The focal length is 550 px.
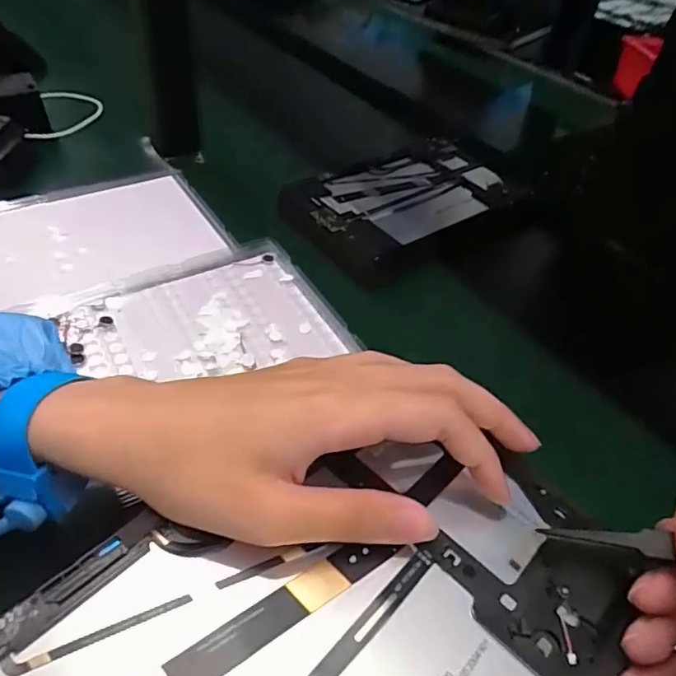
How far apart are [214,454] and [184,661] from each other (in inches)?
2.62

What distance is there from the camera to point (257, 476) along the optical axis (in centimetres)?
19.4

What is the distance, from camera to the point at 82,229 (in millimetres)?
548

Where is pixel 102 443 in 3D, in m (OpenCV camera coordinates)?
(-0.088, 0.040, 0.204)

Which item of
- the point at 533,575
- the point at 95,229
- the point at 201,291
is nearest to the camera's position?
the point at 533,575

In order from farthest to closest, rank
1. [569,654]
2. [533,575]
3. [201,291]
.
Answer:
[201,291], [533,575], [569,654]

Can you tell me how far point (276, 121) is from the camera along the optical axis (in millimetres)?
954

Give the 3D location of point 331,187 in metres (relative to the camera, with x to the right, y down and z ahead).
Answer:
(-0.007, -0.156, 0.566)

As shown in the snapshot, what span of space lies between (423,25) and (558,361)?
2.513 ft

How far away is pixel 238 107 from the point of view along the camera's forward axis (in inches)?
36.51

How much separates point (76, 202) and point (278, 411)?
1.433 feet

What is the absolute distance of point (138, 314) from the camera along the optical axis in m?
0.407

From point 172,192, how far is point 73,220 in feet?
0.328

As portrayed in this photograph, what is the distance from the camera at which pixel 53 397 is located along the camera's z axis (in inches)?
8.81

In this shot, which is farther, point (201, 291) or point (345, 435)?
point (201, 291)

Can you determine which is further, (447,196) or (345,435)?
(447,196)

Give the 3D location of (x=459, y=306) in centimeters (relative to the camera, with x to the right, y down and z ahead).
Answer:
(12.5, -3.2, 56.2)

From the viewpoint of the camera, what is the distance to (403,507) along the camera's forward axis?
0.664 feet

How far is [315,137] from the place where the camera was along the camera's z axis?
0.980 meters

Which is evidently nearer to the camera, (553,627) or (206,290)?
(553,627)

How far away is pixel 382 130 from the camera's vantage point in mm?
962

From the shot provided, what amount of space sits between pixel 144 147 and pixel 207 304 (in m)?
0.313
